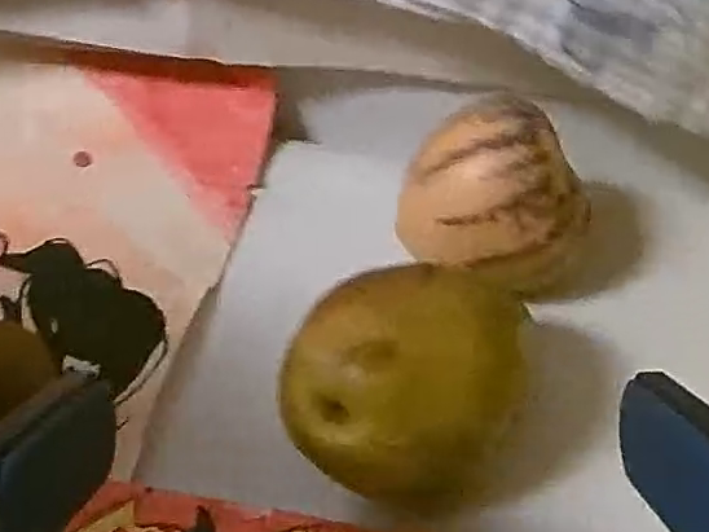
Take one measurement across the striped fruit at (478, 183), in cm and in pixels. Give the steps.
Real span ≈ 5.1 cm
Opposite edges: (412, 161), (589, 222)
Span in the image = √((589 − 412)² + (222 − 161)²) = 187 px
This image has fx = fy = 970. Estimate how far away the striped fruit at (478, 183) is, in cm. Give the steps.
Distance = focal length × real span ÷ span in the image = 970 × 5.1 ÷ 187 = 26.5 cm
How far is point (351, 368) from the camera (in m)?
0.194
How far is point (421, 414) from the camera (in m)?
0.191
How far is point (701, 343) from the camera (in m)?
0.258
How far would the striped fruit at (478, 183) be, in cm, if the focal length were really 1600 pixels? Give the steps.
Distance = focal length × real span ÷ span in the image = 1600 × 5.1 ÷ 187 = 43.6 cm
